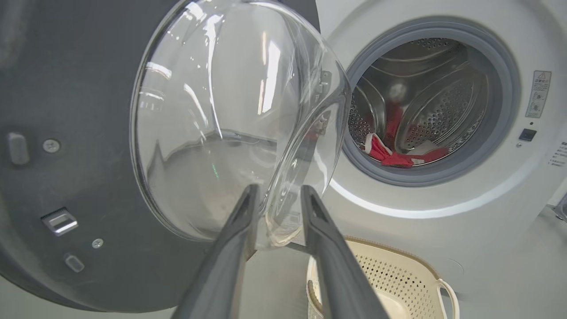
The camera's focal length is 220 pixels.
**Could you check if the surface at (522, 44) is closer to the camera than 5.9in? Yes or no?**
No

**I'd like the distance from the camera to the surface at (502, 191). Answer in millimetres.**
396mm

